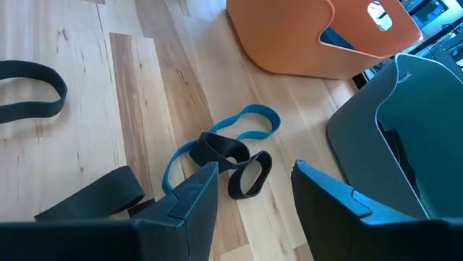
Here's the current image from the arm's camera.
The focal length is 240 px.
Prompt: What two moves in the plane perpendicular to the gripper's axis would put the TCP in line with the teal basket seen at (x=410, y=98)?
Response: right 255 millimetres; down 23 millimetres

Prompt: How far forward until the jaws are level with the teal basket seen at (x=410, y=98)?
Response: 254 millimetres

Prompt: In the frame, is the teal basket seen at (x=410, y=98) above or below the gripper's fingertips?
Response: above

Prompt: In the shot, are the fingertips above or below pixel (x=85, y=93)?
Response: below

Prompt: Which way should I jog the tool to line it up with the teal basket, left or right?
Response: right

